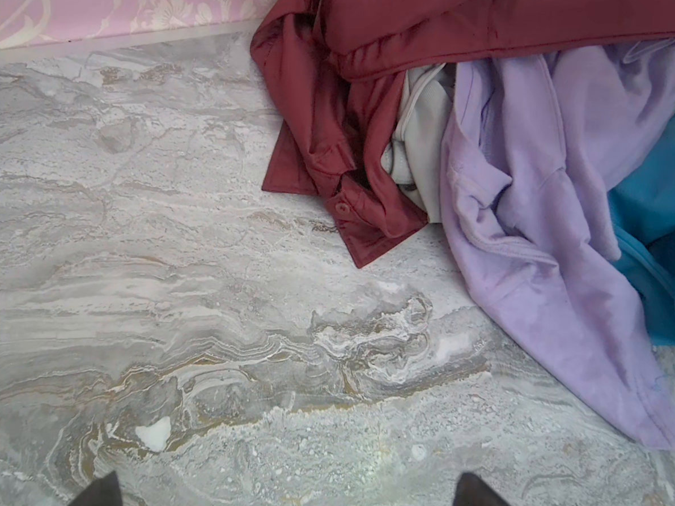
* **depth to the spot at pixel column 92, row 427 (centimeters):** 21.1
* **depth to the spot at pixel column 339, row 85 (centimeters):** 35.4
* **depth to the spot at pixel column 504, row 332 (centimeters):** 33.2
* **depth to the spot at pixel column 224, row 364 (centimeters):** 25.2
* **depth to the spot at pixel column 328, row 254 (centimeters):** 31.3
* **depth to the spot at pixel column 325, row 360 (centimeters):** 27.5
